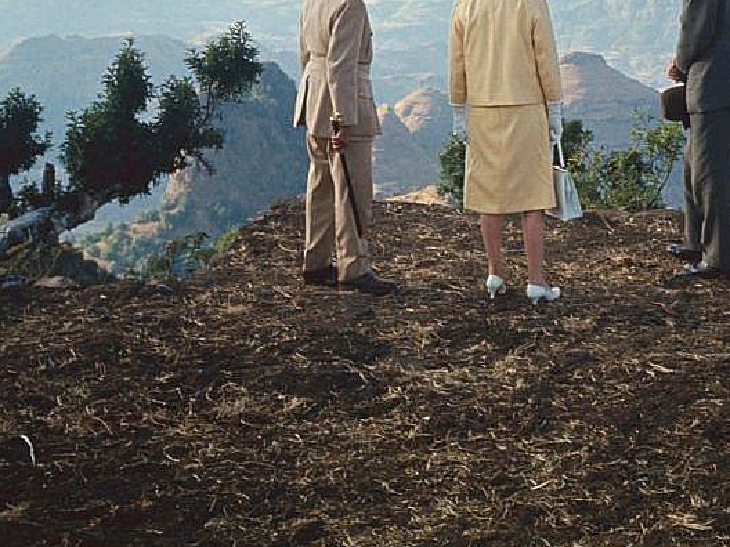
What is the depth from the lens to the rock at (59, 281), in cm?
759.4
